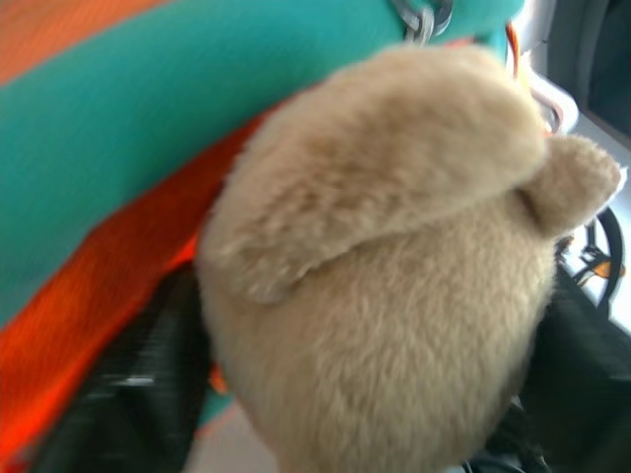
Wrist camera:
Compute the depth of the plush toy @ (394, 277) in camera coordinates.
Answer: 5.9 cm
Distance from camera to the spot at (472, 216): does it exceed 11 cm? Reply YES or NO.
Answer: NO
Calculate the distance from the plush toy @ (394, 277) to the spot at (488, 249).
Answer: 1.7 cm
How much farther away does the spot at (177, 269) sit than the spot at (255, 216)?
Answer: 2.4 cm
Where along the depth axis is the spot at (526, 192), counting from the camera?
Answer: 6.8 cm
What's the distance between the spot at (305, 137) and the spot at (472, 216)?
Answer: 3.0 cm
